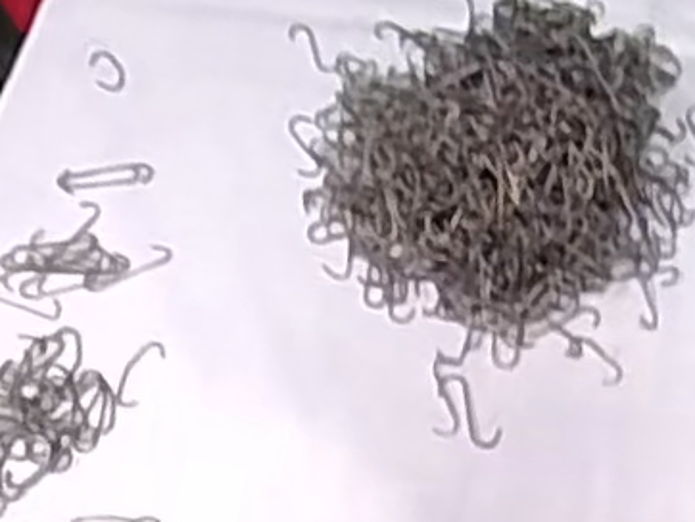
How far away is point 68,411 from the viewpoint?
52.3 cm

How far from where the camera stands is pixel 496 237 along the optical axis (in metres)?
0.514

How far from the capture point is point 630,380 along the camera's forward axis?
0.503 m

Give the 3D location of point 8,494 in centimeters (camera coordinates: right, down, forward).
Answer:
(-14.1, 9.8, 50.3)

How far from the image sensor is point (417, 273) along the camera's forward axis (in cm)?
54.2

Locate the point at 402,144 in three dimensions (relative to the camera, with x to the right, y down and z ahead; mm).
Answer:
(26, -53, 549)

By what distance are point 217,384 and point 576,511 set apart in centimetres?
16.6

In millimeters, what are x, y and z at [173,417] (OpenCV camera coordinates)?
(-75, 68, 517)

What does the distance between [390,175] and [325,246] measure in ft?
0.148

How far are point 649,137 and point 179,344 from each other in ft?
0.808

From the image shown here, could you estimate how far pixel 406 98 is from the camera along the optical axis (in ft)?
1.876

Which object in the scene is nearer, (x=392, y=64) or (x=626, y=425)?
(x=626, y=425)

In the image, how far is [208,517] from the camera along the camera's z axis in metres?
0.487

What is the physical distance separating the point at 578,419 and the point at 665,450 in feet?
0.126

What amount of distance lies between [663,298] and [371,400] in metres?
0.139

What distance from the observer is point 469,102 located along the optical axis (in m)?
0.534

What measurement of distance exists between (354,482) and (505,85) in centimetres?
18.7

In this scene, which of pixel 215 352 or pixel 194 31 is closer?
pixel 215 352

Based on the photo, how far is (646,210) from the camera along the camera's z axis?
0.546 m

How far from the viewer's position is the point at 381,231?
554 mm
